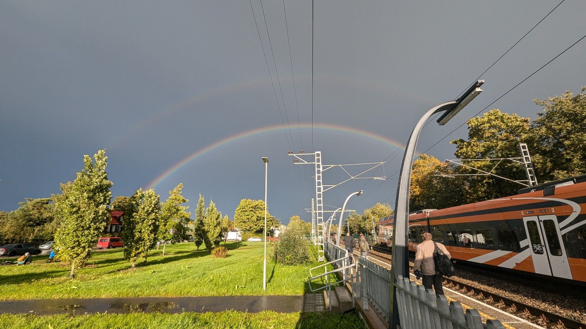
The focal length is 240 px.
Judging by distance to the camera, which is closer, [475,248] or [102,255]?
[475,248]

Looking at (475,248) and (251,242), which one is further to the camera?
(251,242)

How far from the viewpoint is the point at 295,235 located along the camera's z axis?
57.9ft

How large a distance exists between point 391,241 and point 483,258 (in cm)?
1518

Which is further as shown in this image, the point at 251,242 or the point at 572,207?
the point at 251,242

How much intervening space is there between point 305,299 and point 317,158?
1342 cm

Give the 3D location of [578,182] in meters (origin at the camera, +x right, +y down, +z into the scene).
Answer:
(9.49, 0.61, 8.05)

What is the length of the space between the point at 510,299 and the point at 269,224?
7437cm

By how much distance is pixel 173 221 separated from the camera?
26203mm

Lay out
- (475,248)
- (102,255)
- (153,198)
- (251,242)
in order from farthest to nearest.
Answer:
1. (251,242)
2. (102,255)
3. (153,198)
4. (475,248)

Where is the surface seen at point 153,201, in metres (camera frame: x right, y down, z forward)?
(-11.01, 2.95, 19.14)

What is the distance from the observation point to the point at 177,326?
244 inches

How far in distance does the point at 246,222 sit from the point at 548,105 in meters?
64.1

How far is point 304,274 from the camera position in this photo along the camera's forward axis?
43.5ft

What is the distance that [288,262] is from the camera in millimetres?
17469

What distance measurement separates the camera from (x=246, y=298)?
923 centimetres

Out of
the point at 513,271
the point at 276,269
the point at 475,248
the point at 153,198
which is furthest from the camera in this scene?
the point at 153,198

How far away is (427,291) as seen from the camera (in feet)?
9.29

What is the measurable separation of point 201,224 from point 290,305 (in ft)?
86.6

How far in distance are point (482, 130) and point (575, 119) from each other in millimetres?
8029

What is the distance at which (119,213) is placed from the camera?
5494 cm

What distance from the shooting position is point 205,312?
761 centimetres

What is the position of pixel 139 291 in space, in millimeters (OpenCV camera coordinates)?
(-6554, 5431, 10312)
